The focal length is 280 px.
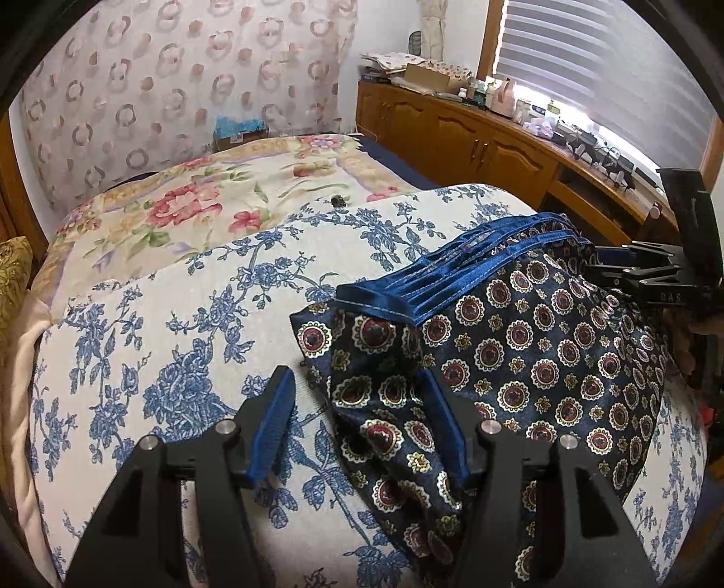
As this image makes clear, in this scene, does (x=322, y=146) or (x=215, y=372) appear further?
(x=322, y=146)

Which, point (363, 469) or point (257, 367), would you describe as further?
point (257, 367)

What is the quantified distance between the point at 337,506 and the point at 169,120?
1.88m

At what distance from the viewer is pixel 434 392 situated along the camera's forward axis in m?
0.09

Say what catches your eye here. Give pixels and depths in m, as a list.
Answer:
- patterned shorts (521, 353): 0.118 m
- blue-flowered cloth (181, 326): 0.129 m
- blue waistband (453, 272): 0.127 m

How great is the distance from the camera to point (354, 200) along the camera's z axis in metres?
0.72

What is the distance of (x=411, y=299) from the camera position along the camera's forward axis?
0.12m

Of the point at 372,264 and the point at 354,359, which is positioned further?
the point at 372,264

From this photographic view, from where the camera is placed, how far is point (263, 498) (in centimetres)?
8.4

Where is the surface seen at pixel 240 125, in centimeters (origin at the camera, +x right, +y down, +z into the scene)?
(-72.6, -106.1, 132.6)

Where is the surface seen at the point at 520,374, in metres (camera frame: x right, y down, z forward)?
(0.077, 0.036, 0.114)

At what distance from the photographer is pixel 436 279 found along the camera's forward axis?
0.405 ft

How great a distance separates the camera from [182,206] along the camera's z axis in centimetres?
66.8

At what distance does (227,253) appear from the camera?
168 mm

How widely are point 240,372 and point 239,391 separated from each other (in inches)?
0.40

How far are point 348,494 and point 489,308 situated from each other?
104 millimetres

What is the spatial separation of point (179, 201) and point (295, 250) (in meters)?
0.77

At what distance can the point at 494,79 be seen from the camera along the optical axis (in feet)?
3.62
